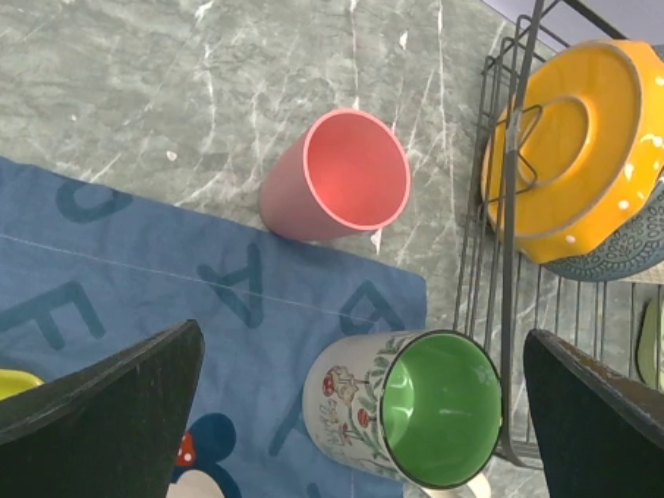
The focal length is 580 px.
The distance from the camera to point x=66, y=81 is 392 millimeters.
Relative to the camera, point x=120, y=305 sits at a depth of 376 millimeters.
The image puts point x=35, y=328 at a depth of 349 millimeters.
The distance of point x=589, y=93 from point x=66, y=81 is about 384 millimeters.
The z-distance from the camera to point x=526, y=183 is 480 millimeters.
